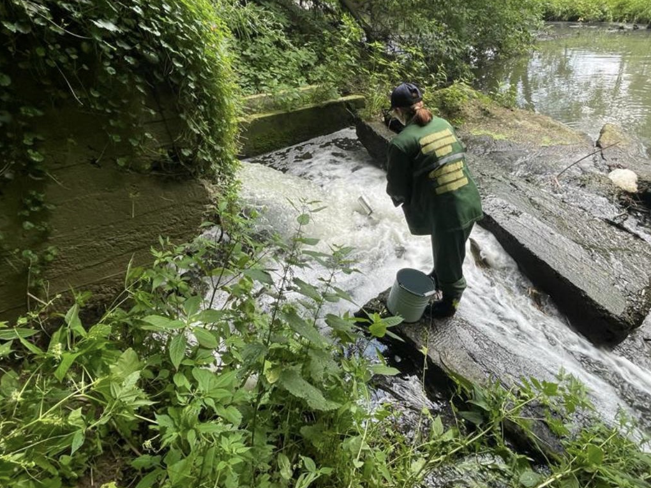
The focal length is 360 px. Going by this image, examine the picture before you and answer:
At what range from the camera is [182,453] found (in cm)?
141

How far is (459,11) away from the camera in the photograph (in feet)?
27.5

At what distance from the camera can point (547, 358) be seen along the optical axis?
3049 millimetres

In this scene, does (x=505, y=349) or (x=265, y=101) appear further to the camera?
(x=265, y=101)

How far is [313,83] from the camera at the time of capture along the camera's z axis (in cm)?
655

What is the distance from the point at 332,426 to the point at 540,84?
11.1 metres

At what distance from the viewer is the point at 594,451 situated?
192 cm

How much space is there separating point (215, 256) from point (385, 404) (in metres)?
1.96

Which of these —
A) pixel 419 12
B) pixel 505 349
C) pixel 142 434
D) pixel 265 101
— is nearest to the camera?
pixel 142 434

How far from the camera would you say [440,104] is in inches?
274

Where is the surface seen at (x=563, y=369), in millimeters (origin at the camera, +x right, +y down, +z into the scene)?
(1732, 907, 2693)

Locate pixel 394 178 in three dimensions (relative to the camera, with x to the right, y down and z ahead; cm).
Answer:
(55, -53, 289)

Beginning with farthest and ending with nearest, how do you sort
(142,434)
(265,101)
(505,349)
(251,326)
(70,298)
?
1. (265,101)
2. (505,349)
3. (70,298)
4. (251,326)
5. (142,434)

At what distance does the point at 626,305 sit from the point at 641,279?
0.51 metres

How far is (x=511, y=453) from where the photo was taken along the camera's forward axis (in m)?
2.14

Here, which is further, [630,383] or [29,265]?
[630,383]

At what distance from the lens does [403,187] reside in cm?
292

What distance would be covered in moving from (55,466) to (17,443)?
0.84 ft

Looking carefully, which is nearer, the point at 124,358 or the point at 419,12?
the point at 124,358

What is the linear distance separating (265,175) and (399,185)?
97.3 inches

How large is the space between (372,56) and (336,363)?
24.5 feet

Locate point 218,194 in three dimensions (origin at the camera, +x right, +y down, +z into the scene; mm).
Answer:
(-963, -444, 3171)

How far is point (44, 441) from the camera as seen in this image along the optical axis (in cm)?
128
